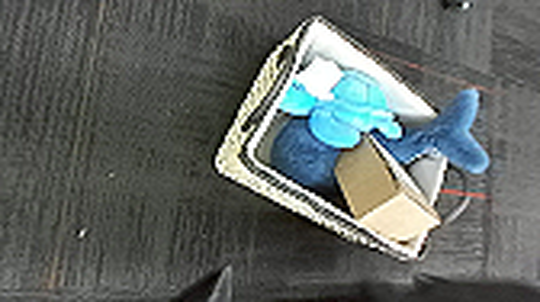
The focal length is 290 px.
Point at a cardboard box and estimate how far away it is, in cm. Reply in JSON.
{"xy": [390, 207], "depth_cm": 43.9}
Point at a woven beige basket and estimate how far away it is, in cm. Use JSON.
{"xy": [316, 40], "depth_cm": 49.9}
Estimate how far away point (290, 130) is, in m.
0.518
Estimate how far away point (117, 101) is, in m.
0.508
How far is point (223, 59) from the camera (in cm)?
58.3
